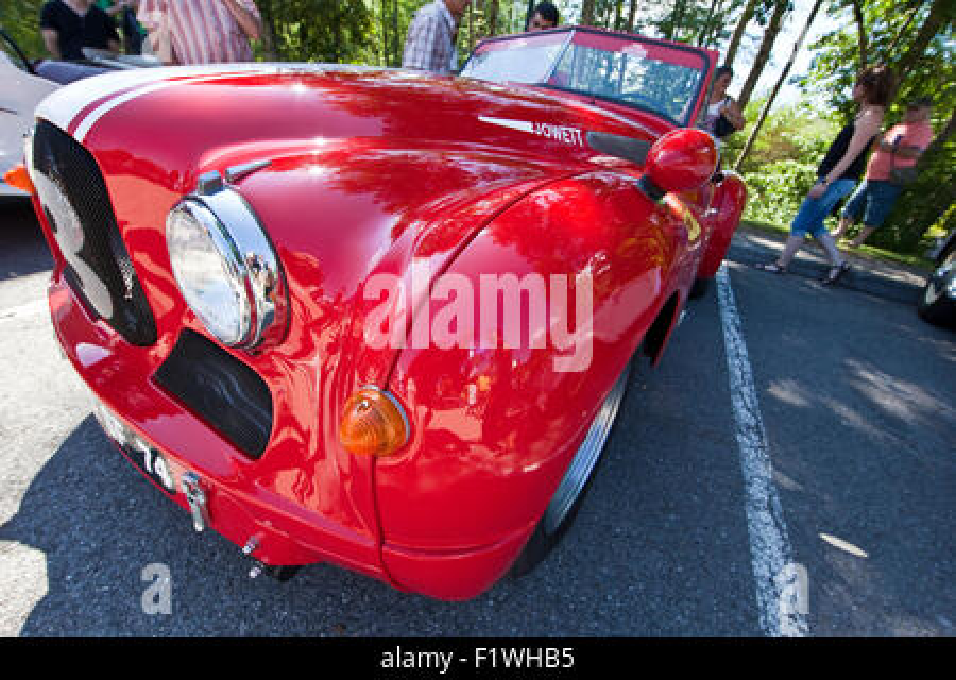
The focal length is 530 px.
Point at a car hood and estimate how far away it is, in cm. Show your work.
Location: (328, 166)
Edges: (39, 115), (638, 171)
Size in the image = √((638 − 39)² + (171 − 115)²) = 602 px
True size ≈ 140.3 cm
Distance from the camera = focal length × true size / size in the image = 530 × 140.3 / 602 = 123.5 cm
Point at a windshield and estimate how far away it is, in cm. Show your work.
Location: (600, 69)
Edges: (474, 52), (702, 81)
Size in the image = √((702 − 474)² + (81 − 52)²) = 230 px
True size ≈ 105.7 cm
Distance from the camera = focal length × true size / size in the image = 530 × 105.7 / 230 = 243.6 cm
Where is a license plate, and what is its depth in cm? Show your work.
Location: (137, 449)
Edges: (96, 404), (175, 494)
Size in the image = √((175 − 96)² + (494 − 404)²) = 120 px
True size ≈ 25.9 cm
Distance from the camera = focal length × true size / size in the image = 530 × 25.9 / 120 = 114.4 cm
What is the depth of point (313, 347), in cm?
98.5
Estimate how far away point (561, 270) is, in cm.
101.6
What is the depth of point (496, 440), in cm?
91.9
